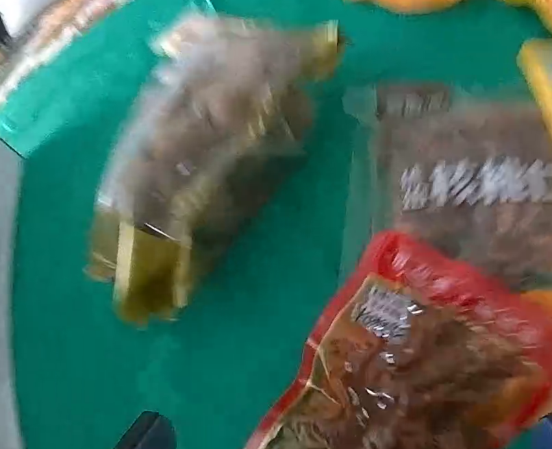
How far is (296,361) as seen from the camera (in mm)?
134

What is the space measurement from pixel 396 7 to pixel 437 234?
147 millimetres

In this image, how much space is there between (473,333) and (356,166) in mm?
80

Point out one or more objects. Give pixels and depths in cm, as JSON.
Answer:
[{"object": "red snack pouch", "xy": [394, 425], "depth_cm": 10.4}, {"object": "green bag", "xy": [208, 152], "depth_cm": 13.4}]

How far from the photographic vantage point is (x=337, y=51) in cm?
14.5

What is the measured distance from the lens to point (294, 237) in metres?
0.158

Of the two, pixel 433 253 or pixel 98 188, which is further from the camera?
pixel 98 188

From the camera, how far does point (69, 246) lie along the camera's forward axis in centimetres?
21.5

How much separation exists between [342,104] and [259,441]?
0.142 m

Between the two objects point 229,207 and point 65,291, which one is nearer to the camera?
point 229,207

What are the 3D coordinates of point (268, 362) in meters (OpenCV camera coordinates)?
(-0.003, 0.046, 0.138)

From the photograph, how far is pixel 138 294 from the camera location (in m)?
0.129

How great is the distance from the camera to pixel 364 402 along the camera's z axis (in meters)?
0.110

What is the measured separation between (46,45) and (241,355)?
0.808m

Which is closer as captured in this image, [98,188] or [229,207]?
[229,207]

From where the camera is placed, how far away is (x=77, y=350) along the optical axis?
17.8cm

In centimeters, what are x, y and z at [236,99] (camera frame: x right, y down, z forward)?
(-1.4, -4.2, 13.8)

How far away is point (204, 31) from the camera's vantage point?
9.56 inches
